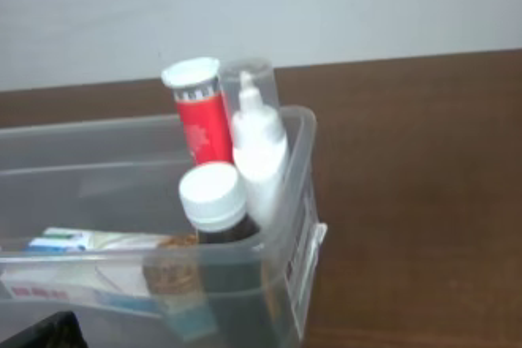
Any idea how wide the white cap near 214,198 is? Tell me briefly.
The white cap near 214,198: about 0.031 m.

